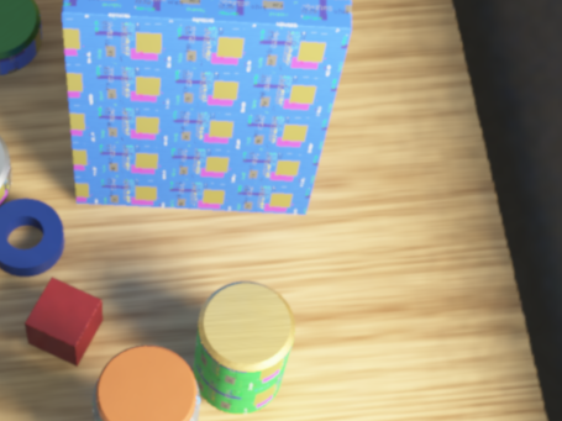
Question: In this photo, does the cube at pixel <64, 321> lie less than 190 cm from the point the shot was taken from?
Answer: Yep.

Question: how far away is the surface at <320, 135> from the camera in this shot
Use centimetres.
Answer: 110.3

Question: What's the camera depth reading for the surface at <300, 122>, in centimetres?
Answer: 108.6

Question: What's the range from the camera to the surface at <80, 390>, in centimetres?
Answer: 113.7

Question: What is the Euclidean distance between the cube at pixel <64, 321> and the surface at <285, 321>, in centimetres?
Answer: 18.4

